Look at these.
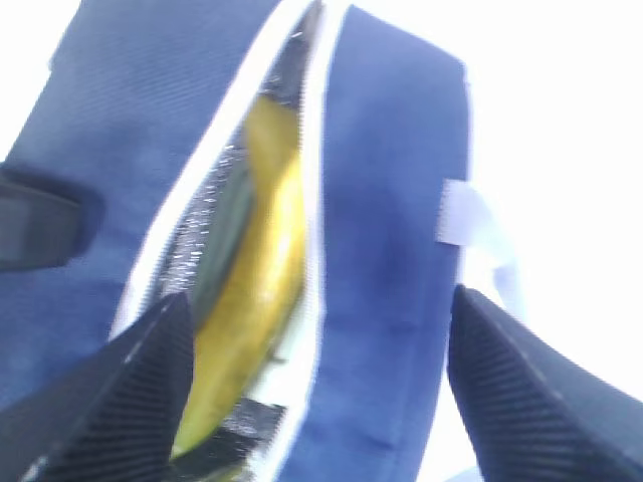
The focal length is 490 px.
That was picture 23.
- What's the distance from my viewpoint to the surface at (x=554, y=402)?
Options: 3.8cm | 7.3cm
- 7.3cm
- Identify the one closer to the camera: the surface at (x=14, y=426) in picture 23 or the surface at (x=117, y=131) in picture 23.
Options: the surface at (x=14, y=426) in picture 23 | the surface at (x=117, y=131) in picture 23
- the surface at (x=14, y=426) in picture 23
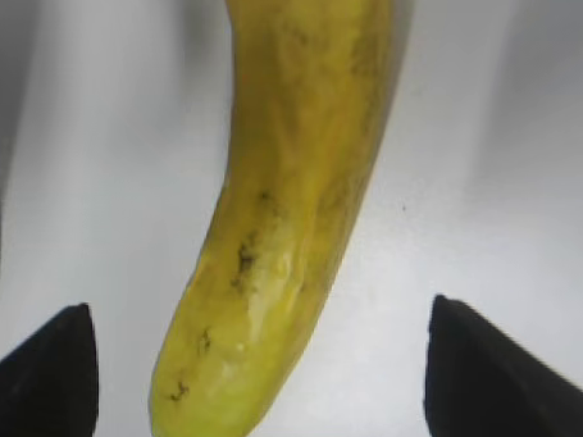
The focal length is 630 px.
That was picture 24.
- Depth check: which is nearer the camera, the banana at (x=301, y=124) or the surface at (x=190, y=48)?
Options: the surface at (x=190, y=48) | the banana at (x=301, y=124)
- the banana at (x=301, y=124)
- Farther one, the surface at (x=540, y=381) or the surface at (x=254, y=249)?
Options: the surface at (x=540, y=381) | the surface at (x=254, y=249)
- the surface at (x=254, y=249)
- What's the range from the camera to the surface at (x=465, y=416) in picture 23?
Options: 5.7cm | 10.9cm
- 10.9cm
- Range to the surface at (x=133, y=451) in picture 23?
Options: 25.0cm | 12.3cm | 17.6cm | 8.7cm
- 8.7cm
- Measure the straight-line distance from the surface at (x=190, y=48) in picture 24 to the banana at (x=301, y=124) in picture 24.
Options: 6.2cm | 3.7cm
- 6.2cm
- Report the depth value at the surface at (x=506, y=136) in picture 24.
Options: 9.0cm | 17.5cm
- 17.5cm
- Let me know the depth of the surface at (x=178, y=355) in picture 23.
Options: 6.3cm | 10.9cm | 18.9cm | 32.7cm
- 10.9cm
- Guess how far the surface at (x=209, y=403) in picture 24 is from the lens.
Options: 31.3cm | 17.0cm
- 17.0cm
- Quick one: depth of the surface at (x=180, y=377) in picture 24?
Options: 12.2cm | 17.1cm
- 17.1cm
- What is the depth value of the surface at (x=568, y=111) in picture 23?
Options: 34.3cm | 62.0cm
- 34.3cm
